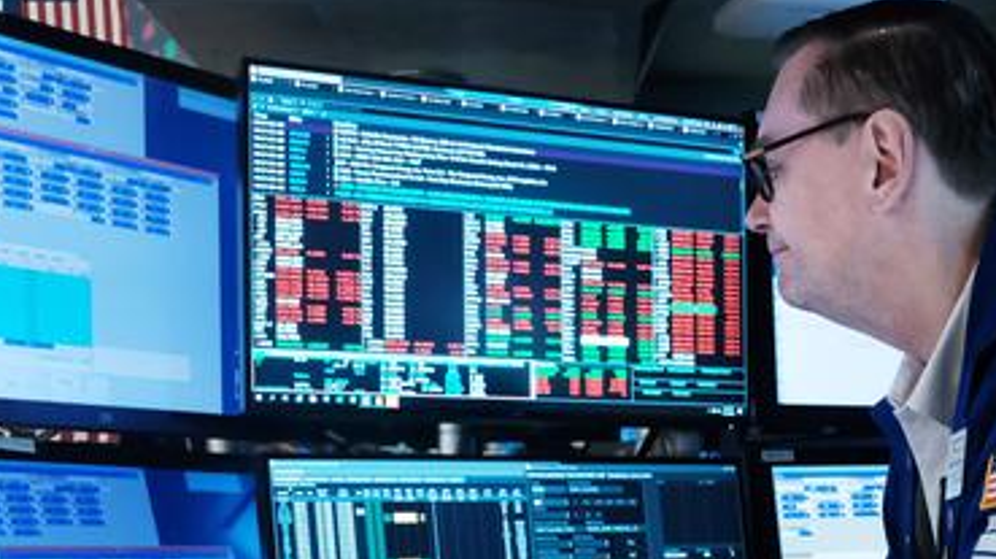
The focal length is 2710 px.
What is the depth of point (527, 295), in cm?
243.0
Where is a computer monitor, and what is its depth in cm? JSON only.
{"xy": [489, 252], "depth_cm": 240.8}
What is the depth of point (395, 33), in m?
2.753
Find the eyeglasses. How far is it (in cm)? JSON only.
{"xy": [762, 152], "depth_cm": 219.1}
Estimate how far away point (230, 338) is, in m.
2.329
